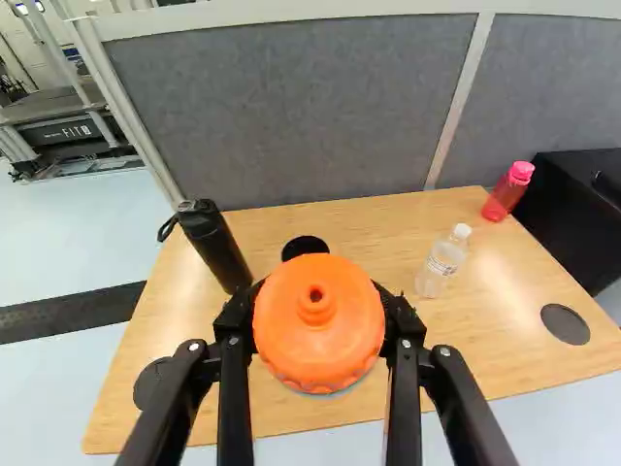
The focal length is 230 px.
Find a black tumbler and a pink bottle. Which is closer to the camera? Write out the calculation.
Black tumbler: at (199, 217), depth ≈ 39.2 cm
Pink bottle: at (509, 188), depth ≈ 60.4 cm
Depths: 39.2 < 60.4
Answer: black tumbler
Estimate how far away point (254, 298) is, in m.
0.135
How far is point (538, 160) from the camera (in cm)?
76.9
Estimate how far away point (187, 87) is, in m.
0.542
